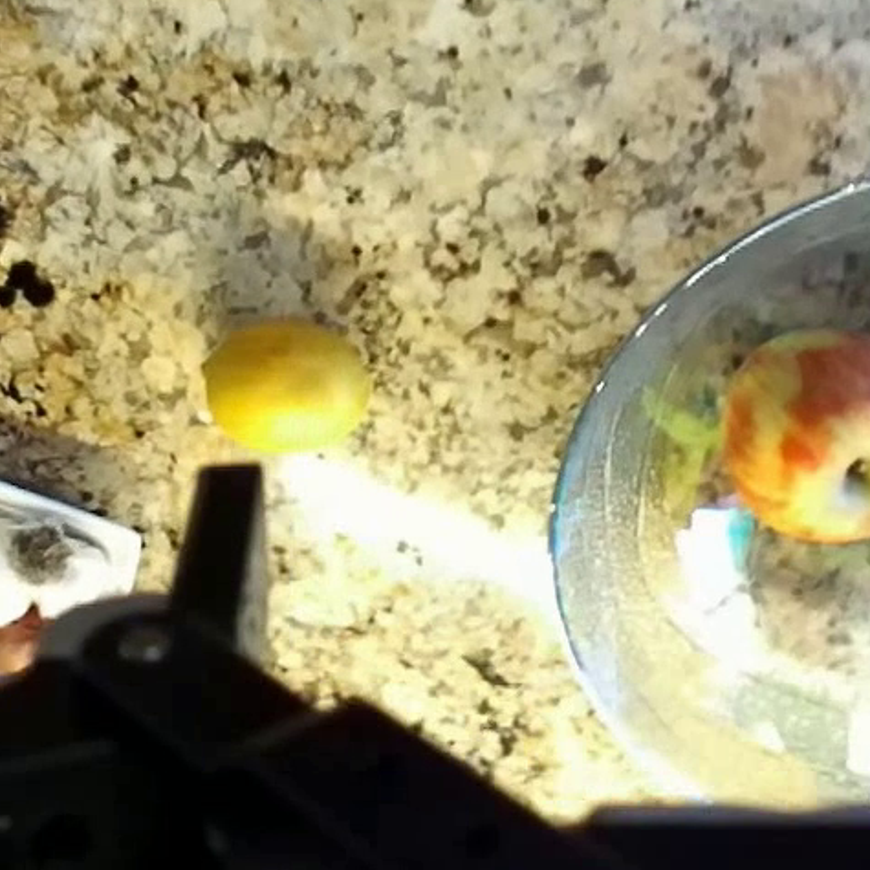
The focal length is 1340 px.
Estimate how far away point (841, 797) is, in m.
0.602
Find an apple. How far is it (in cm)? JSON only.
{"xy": [837, 411], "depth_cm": 48.5}
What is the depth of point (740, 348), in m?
0.548
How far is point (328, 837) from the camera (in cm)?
8.6
